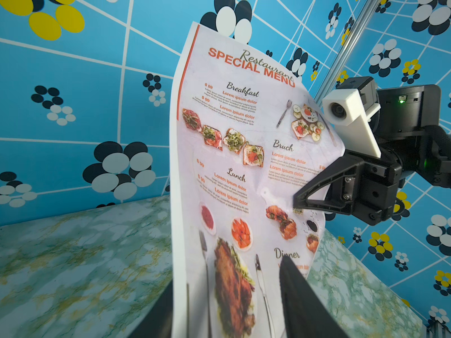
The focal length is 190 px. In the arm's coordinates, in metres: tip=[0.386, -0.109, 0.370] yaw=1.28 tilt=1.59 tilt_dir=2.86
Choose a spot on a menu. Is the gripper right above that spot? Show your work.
Menu: pixel (254, 141)
Where the gripper would land: (222, 288)
Gap right in the picture ≈ 0.018 m
Gap up in the picture ≈ 0.135 m
Picture right, in the arm's axes = (cos(yaw), sin(yaw)) = (cos(1.28), sin(1.28)) = (0.287, 0.958)
Picture up, in the arm's axes = (-sin(yaw), cos(yaw)) = (-0.958, 0.287)
Move = gap right × picture right + gap up × picture up = 0.018 × (0.287, 0.958) + 0.135 × (-0.958, 0.287) = (-0.124, 0.056) m
Target = tip + move = (0.386, -0.109) + (-0.124, 0.056) = (0.262, -0.053) m
Distance to move = √((-0.124)² + 0.056²) = 0.136 m
Lined up (within 0.02 m)? 0.136 ≥ 0.02, so no
